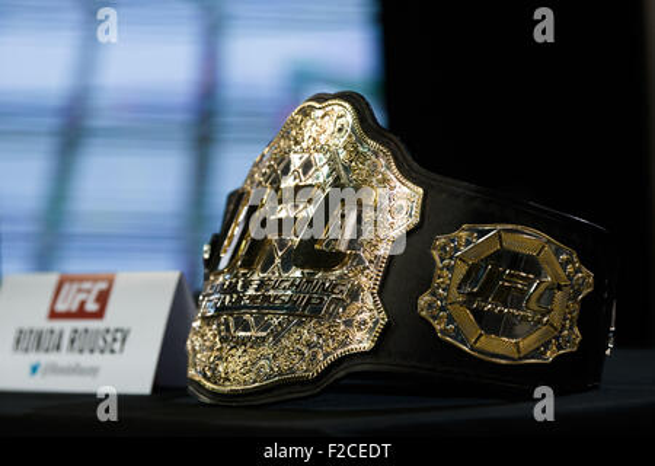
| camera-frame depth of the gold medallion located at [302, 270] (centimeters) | 103 |
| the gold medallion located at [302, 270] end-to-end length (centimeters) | 29 |
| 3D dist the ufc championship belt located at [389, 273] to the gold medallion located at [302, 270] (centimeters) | 9 |
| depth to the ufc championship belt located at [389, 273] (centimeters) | 101 |
